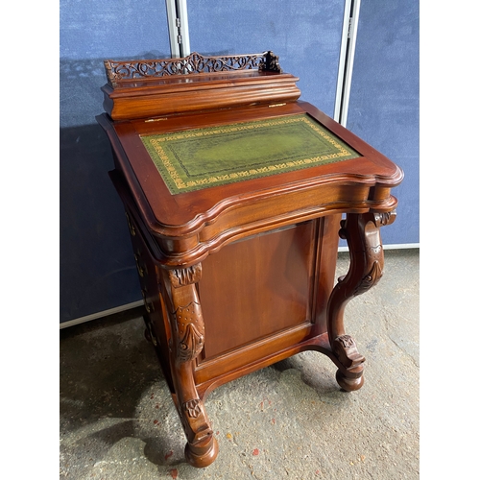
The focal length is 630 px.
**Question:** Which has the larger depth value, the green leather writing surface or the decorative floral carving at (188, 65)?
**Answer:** the decorative floral carving

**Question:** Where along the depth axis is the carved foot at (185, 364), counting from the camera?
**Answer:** ~145 centimeters

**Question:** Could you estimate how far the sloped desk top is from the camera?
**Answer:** ~123 centimeters

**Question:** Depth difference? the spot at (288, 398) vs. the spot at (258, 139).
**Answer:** ~32 centimeters

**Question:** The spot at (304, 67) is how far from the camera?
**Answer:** ~179 centimeters

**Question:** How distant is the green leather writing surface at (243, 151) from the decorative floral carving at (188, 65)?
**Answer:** ~40 centimeters

